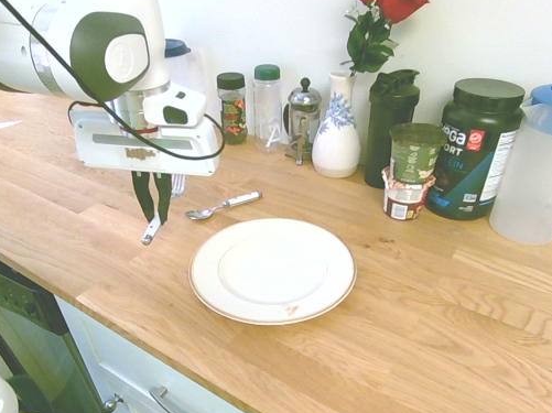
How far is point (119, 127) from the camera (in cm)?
58.3
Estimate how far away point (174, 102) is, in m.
0.552
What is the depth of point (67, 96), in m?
0.464
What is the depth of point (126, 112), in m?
0.544
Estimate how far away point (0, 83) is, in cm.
47.4
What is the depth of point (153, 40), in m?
0.510
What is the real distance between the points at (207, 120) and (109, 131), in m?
0.133
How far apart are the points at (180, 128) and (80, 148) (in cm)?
15.7
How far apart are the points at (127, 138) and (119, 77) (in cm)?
15.1
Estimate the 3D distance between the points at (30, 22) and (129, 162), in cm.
21.7
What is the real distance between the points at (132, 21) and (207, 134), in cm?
16.2
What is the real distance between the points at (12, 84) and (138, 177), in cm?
20.0
